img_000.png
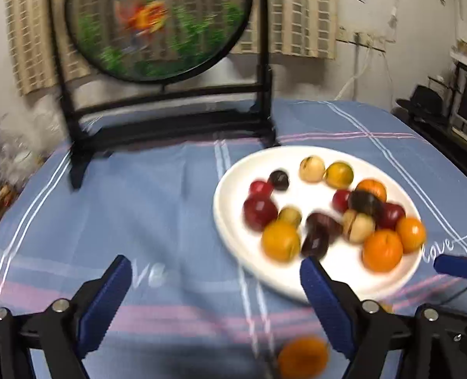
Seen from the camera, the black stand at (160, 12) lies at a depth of 26.9 centimetres.
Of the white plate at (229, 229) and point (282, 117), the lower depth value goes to the white plate at (229, 229).
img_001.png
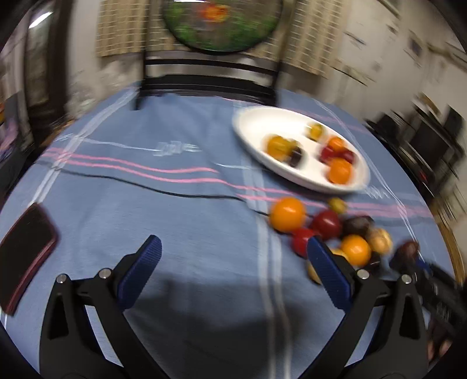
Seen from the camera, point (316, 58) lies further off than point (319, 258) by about 65.8 centimetres.
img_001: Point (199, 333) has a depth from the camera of 9.9 centimetres.
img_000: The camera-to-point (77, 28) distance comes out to 24.4 centimetres.
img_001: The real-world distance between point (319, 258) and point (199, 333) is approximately 10.3 centimetres.
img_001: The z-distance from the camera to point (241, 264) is 15.0 centimetres.
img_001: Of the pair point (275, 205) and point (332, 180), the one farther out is point (332, 180).
